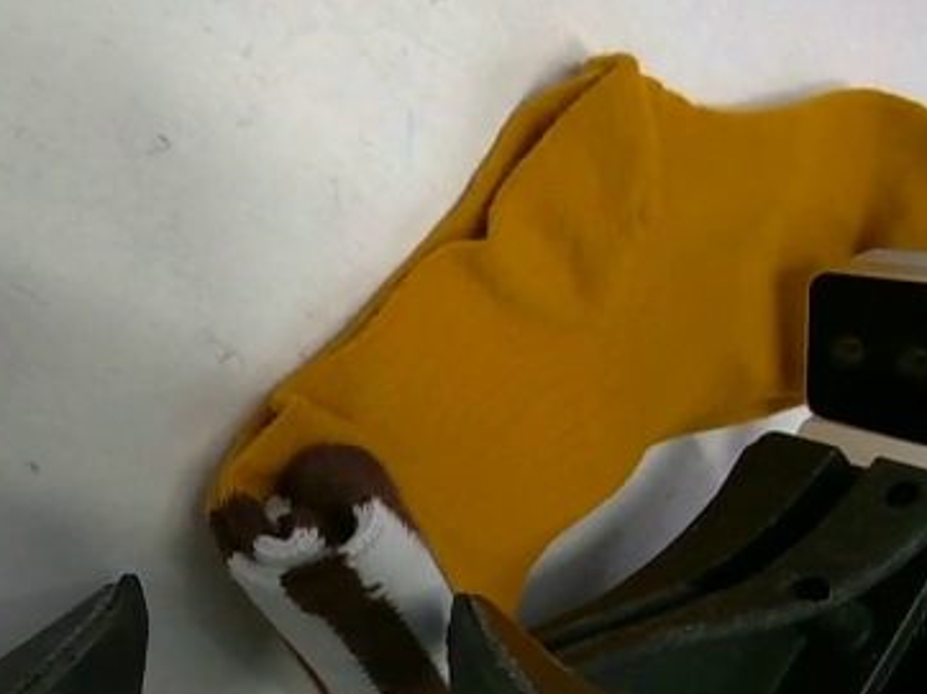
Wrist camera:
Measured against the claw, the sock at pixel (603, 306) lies right.
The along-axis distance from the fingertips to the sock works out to 8.2 cm.
